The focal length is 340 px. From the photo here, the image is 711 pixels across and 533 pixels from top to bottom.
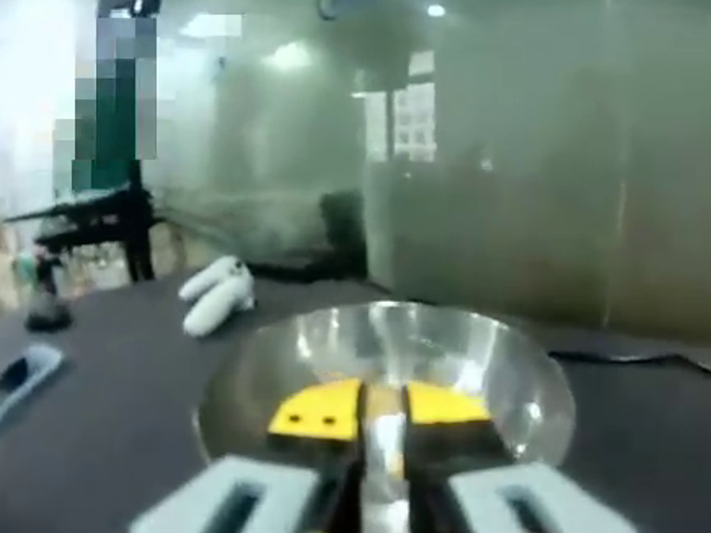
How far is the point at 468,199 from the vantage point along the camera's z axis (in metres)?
0.465

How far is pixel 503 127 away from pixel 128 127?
0.798m

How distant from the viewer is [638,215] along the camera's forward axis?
30.0 cm

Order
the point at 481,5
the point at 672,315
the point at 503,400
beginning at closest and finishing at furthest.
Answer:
the point at 503,400 → the point at 672,315 → the point at 481,5

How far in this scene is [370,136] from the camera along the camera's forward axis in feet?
1.819

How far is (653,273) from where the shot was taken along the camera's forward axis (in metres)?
0.301

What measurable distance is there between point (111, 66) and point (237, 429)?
82.1cm

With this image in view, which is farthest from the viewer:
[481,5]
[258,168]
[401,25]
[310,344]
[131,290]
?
[258,168]

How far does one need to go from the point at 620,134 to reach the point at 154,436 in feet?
1.853

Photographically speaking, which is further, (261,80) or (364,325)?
(261,80)

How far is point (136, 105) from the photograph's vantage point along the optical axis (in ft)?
2.086

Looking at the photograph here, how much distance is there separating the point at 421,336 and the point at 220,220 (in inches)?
38.48

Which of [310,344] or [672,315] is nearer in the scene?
[310,344]

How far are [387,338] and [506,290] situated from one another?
0.957 ft

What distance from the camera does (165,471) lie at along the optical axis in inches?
7.74

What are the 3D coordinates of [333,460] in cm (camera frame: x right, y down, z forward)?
(-0.6, 4.5, 7.0)

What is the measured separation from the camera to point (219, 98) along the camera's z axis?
906 mm

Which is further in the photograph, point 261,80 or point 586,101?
point 261,80

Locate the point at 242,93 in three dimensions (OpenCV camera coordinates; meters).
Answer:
(-0.314, -0.451, 0.801)

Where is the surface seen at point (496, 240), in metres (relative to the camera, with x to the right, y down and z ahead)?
(0.197, -0.034, 0.453)

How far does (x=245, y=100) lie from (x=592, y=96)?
80.2 cm

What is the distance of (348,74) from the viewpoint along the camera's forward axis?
1.787 ft

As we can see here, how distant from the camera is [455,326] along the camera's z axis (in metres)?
0.240
